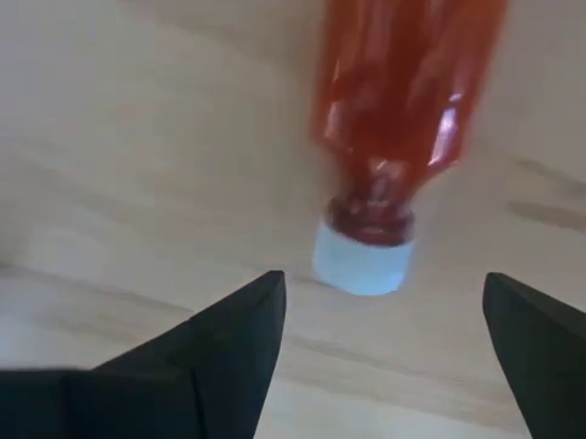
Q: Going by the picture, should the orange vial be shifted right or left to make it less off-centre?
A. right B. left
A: B
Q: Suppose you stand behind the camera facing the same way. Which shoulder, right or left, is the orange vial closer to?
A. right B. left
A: A
